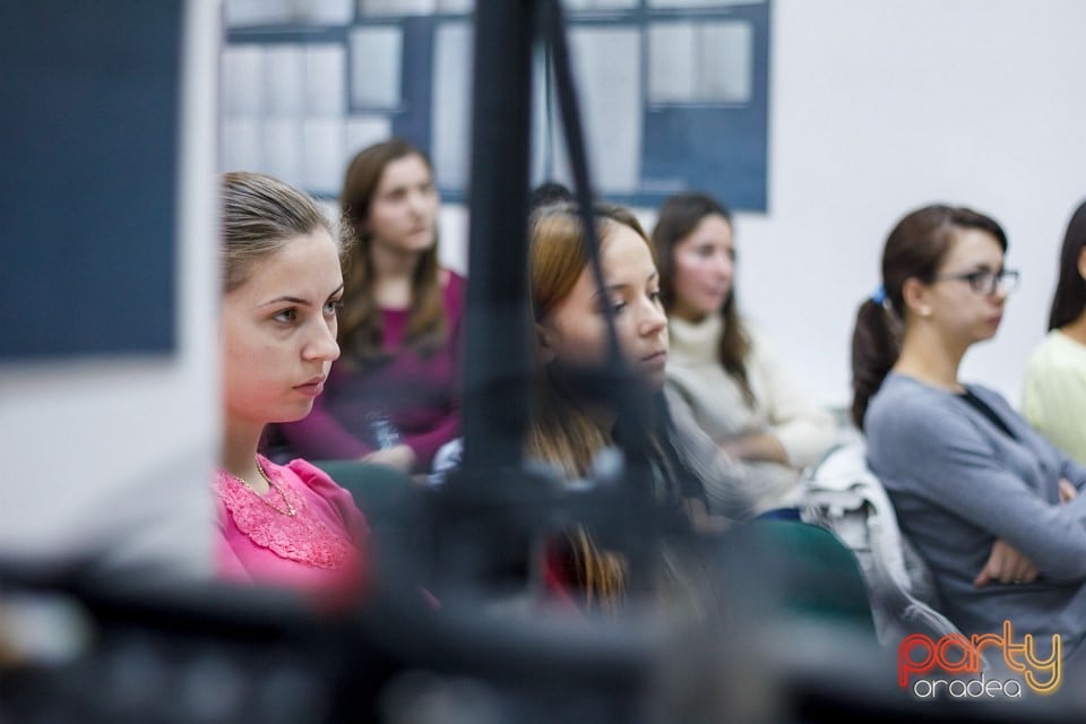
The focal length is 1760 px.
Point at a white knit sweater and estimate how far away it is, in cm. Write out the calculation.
Pixel: (740, 416)
Opposite edges: (670, 321), (803, 466)
Apparent size = √((803 - 670)² + (466 - 321)²) = 197 px
Real size ≈ 40.0 cm
Distance = focal length · real size / apparent size = 1760 · 40.0 / 197 = 357.4 cm
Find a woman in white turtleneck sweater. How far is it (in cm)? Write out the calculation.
Pixel: (730, 358)
Opposite edges: (666, 201), (791, 505)
Apparent size = √((791 - 666)² + (505 - 201)²) = 329 px
Real size ≈ 67.3 cm
Distance = focal length · real size / apparent size = 1760 · 67.3 / 329 = 360.0 cm
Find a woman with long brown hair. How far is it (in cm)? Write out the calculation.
Pixel: (390, 324)
Opposite edges: (384, 464), (402, 140)
Apparent size = √((402 - 384)² + (464 - 140)²) = 324 px
Real size ≈ 51.4 cm
Distance = focal length · real size / apparent size = 1760 · 51.4 / 324 = 279.2 cm
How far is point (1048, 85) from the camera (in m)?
3.95
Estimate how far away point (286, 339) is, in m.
2.46
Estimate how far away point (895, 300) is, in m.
4.02
